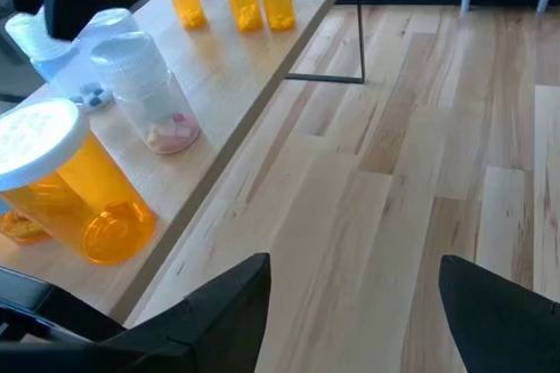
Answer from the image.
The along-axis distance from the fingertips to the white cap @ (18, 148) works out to 1.3 inches.
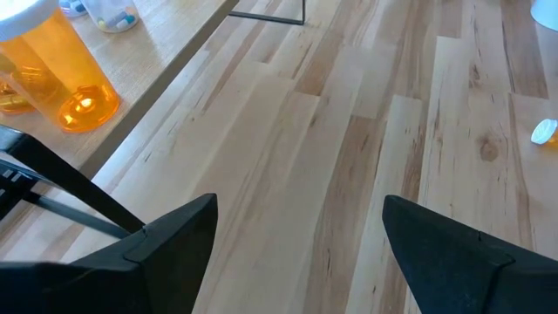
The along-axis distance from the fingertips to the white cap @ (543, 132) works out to 7.7 inches.
